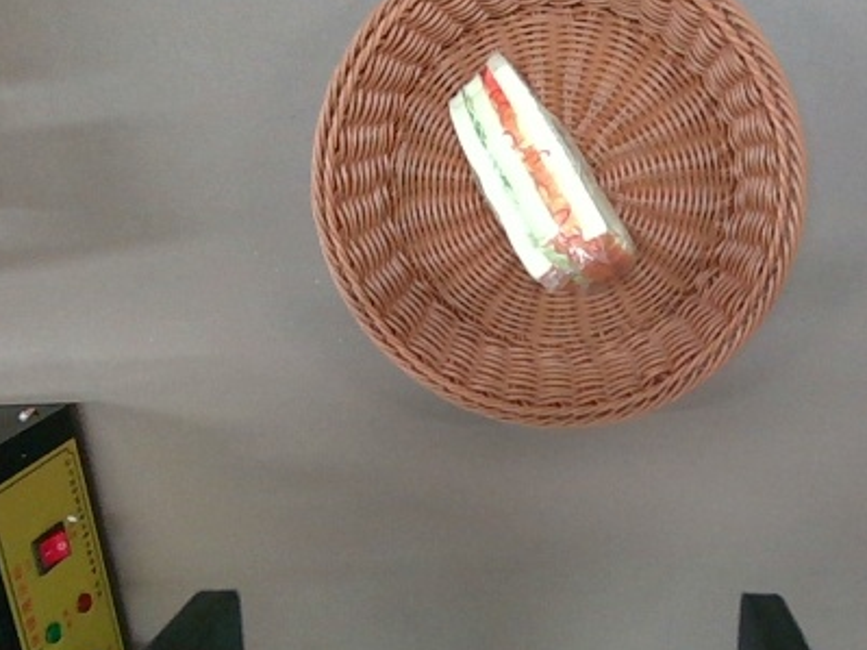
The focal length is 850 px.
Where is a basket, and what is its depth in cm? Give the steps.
Position in the image: (629, 42)
Edge pixels: (385, 1), (735, 352)
Size in pixels = √((735 − 385)² + (352 − 1)²) = 496 px
Physical size ≈ 29.1 cm
Distance from the camera = focal length × physical size ÷ size in pixels = 850 × 29.1 ÷ 496 = 49.9 cm
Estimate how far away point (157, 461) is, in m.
0.627
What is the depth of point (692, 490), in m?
0.609
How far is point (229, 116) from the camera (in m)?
0.554
